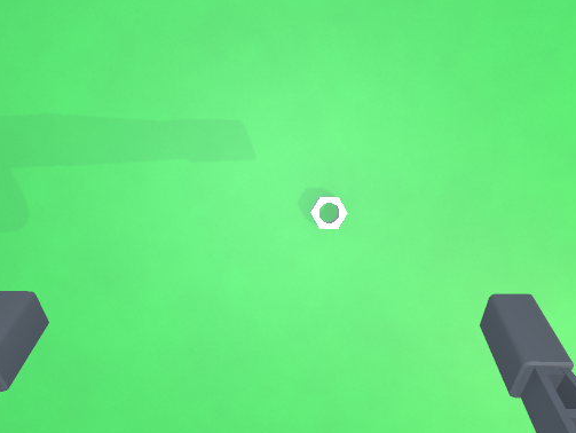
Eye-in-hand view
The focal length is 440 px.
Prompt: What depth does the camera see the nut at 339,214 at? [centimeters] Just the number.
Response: 17.7

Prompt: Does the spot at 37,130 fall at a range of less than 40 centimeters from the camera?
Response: yes

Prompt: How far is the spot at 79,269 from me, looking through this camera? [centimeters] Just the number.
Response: 18.3

